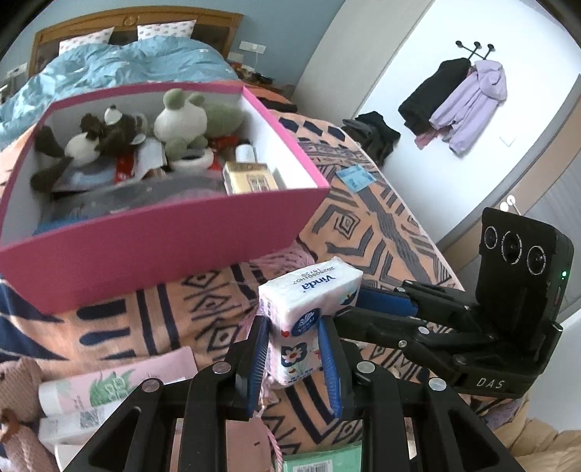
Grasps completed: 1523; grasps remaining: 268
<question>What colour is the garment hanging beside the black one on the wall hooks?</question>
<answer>Light purple.</answer>
<question>Let me know the depth of the pink box at (169,241). Tell me briefly.</question>
<answer>Roughly 16.1 centimetres from the viewpoint.</answer>
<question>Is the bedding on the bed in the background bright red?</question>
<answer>No, it is light blue.</answer>
<question>What depth does the camera see the blue card at (357,177) at? Tell me briefly.</question>
<answer>Approximately 49.1 centimetres.</answer>
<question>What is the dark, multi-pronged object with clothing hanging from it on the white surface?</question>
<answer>It is a set of hooks for hanging clothes.</answer>
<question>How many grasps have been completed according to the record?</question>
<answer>The record states that 1523 grasps have been completed.</answer>
